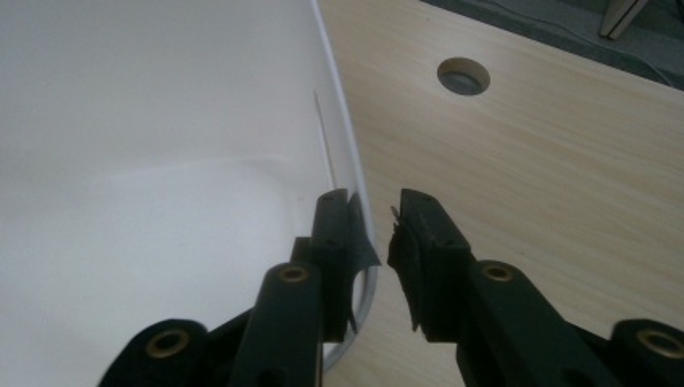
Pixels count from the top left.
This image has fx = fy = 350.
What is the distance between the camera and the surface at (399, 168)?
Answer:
That's 278 mm.
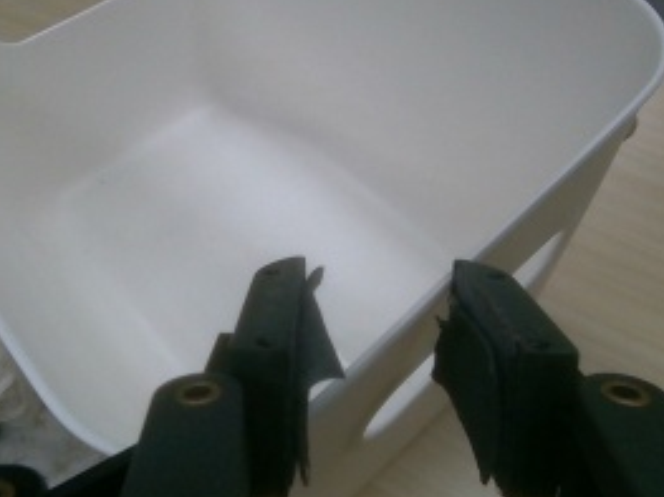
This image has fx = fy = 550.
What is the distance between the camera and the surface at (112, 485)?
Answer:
That's 63 mm.
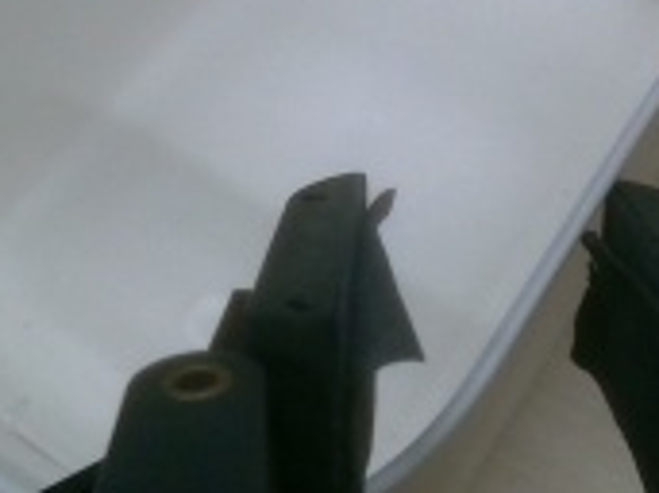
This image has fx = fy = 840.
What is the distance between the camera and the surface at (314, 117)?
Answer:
That's 277 mm.
